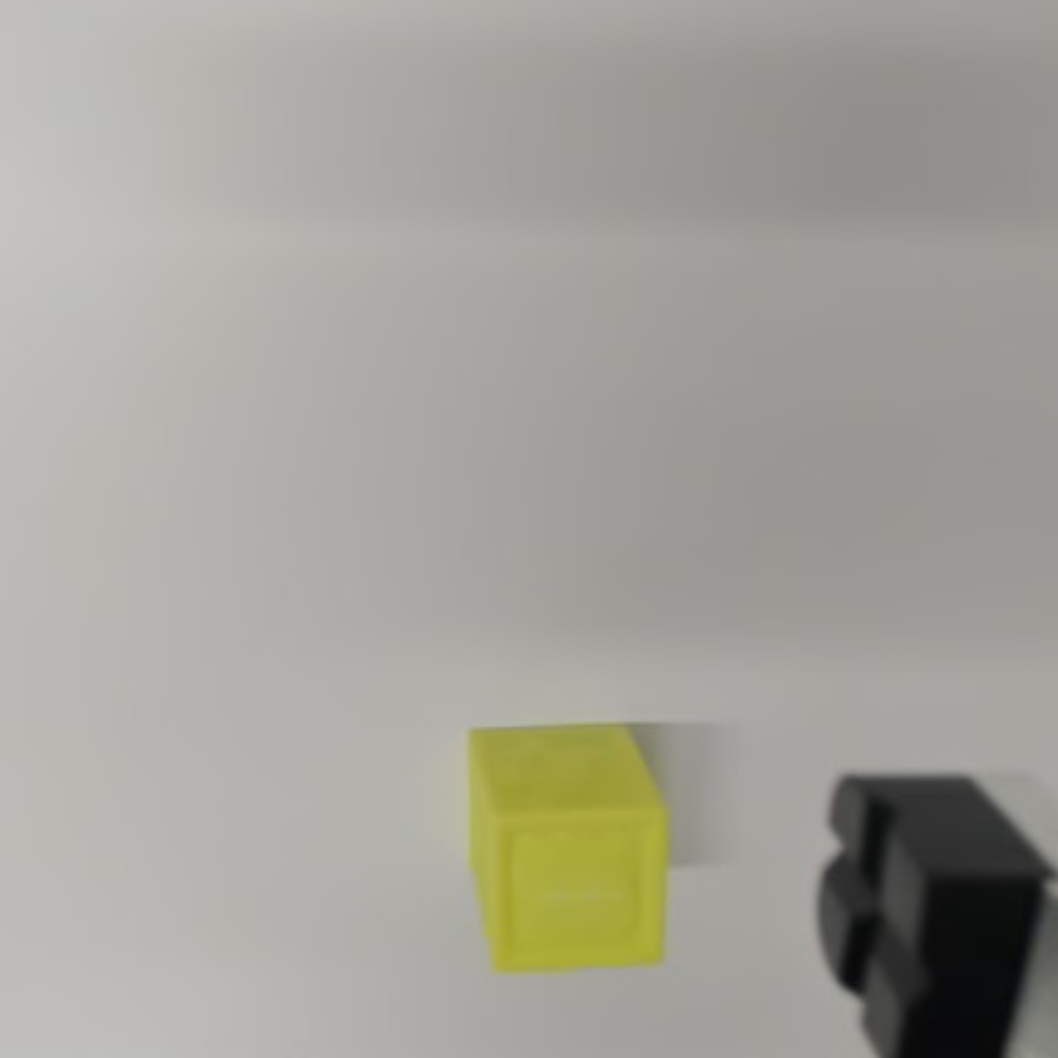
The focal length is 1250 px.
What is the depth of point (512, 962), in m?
0.392
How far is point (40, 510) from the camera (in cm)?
40.3
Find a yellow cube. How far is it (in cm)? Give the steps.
Location: (569, 844)
Edges: (560, 724), (577, 968)
Span in the image = √((577 - 560)² + (968 - 724)²) = 245 px
Physical span ≈ 7.6 cm
Distance from the camera = focal length × physical span / span in the image = 1250 × 7.6 / 245 = 38.8 cm
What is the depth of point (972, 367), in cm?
39.9
